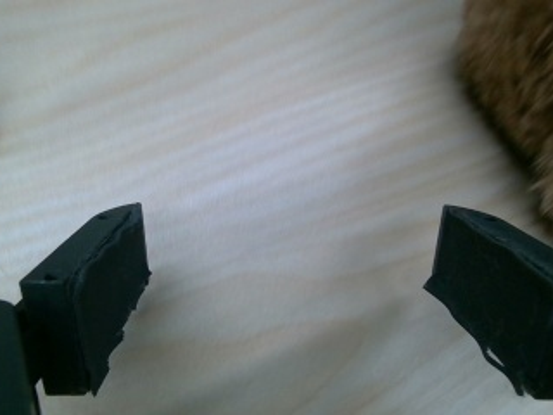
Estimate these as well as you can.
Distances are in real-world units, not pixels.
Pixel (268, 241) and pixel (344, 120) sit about 5.6 cm from each other.
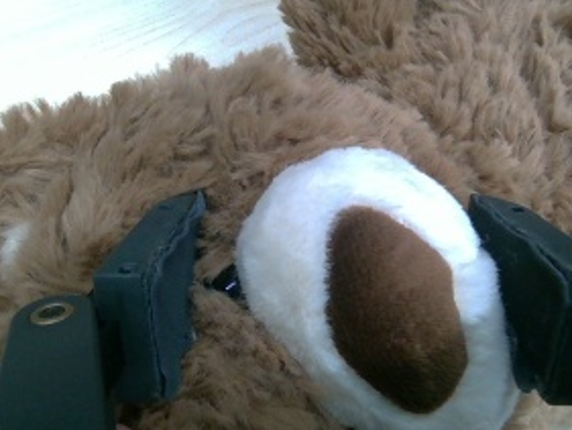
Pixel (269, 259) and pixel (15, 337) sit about 4.6 cm from each other.
